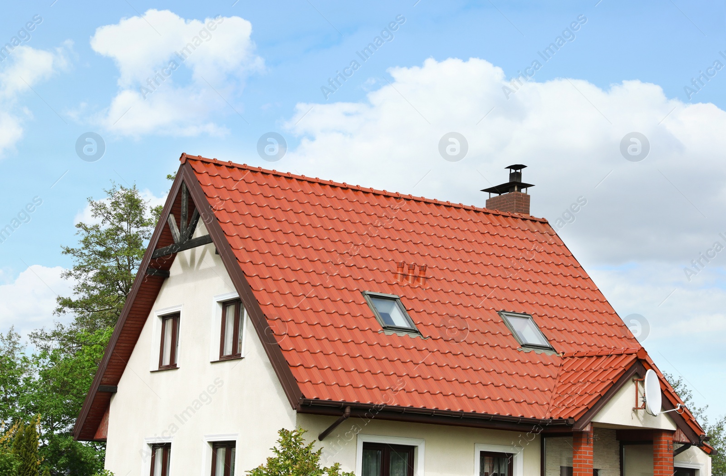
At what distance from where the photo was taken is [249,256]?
13.4 meters

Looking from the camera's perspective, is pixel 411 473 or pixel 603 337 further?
pixel 603 337

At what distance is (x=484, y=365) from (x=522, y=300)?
2.78m

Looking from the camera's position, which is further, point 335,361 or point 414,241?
point 414,241

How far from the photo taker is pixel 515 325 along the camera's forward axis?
1555 centimetres

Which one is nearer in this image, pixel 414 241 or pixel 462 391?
pixel 462 391

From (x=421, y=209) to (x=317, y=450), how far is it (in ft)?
24.8

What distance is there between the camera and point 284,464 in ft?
35.6

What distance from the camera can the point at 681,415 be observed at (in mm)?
13781

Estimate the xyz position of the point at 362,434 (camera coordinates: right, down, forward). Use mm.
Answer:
(-10, 2965, 12227)

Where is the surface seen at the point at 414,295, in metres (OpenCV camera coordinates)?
(0.94, 1.05, 14.84)

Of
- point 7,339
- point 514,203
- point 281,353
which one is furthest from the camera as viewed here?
point 7,339

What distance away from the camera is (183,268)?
15852 mm

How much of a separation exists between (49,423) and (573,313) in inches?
786

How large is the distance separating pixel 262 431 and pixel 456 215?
25.9 ft

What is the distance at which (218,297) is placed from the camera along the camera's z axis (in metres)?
14.4

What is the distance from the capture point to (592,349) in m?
15.8

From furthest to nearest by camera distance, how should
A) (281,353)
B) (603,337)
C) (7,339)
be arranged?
(7,339), (603,337), (281,353)

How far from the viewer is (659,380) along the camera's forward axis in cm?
1382

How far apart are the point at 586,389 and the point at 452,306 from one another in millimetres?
2886

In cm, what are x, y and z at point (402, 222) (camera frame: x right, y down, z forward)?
(83, -32, 1708)

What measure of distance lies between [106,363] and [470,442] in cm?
852

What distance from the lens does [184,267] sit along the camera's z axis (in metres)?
15.8
